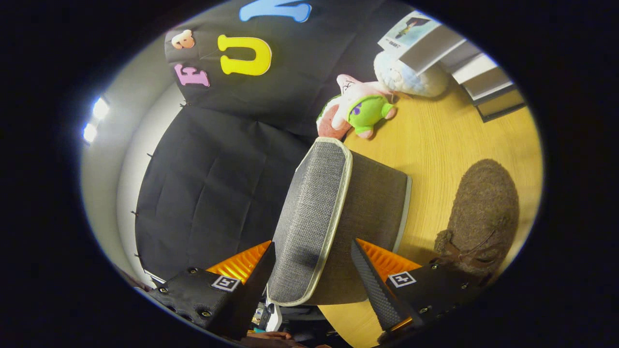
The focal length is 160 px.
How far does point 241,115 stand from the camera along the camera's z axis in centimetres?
104.2

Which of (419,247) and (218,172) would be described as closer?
(419,247)

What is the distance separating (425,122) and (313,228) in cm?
28.7

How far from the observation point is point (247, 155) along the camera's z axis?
1.049 meters

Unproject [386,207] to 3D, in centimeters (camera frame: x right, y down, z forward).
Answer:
(10.3, 4.4, 20.6)

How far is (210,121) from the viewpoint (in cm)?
102.9

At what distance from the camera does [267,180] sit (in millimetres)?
1042

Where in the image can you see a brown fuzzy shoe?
(483, 212)

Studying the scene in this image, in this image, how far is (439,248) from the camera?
0.430ft

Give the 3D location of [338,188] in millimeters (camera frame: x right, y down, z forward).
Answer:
(26, 10, 167)

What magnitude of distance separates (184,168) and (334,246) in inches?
48.78

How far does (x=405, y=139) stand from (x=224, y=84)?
40.96 inches

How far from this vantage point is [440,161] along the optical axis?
0.182 meters

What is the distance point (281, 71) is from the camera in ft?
1.751

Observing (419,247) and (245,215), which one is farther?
(245,215)

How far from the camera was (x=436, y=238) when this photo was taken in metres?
0.147

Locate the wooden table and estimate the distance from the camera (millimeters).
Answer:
[435,140], 198 millimeters

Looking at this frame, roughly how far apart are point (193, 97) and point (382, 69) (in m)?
1.482

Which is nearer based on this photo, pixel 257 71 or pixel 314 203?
pixel 314 203
